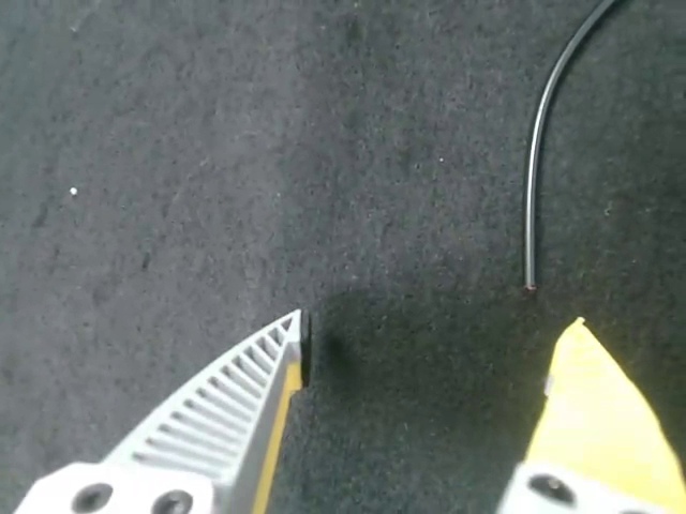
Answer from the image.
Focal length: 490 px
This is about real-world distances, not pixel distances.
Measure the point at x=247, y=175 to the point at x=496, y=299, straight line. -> The point at x=496, y=299 lies at a distance from the point at x=247, y=175 of about 8.1 centimeters.
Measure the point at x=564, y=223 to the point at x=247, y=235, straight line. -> The point at x=247, y=235 lies at a distance from the point at x=564, y=223 of about 9.0 centimeters.
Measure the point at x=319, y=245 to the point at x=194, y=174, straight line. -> The point at x=194, y=174 lies at a distance from the point at x=319, y=245 of about 4.5 centimeters.
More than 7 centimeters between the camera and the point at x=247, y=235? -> Yes
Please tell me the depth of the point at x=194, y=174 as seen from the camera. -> The point at x=194, y=174 is at a depth of 14.9 centimeters.
